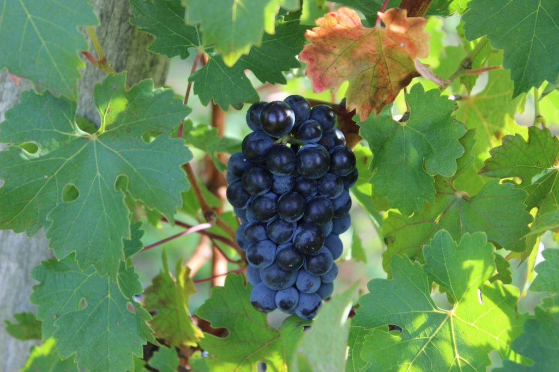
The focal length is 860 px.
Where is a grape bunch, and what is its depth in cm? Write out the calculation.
Location: (292, 202)
Edge pixels: (290, 313), (292, 95)
Size in the image = sqrt((292 - 290)^2 + (313 - 95)^2) = 218 px
Real size ≈ 12.2 cm
Depth = focal length * real size / size in the image = 860 * 12.2 / 218 = 48.1 cm
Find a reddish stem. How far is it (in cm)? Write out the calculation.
Location: (187, 90)
Edge pixels: (178, 136), (199, 51)
Size in the image = sqrt((199 - 178)^2 + (136 - 51)^2) = 88 px
Real size ≈ 5.4 cm
Depth = focal length * real size / size in the image = 860 * 5.4 / 88 = 52.8 cm
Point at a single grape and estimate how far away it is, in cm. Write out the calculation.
Location: (277, 277)
Edge pixels: (260, 274), (295, 280)
Size in the image = sqrt((295 - 260)^2 + (280 - 274)^2) = 36 px
Real size ≈ 2.1 cm
Depth = focal length * real size / size in the image = 860 * 2.1 / 36 = 50.2 cm
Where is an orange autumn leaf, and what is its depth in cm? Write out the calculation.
Location: (365, 56)
Edge pixels: (301, 60), (427, 48)
Size in the image = sqrt((427 - 301)^2 + (60 - 48)^2) = 127 px
Real size ≈ 7.0 cm
Depth = focal length * real size / size in the image = 860 * 7.0 / 127 = 47.4 cm
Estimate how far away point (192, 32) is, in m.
0.517
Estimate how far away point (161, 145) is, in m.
0.474
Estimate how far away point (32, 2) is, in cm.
43.5
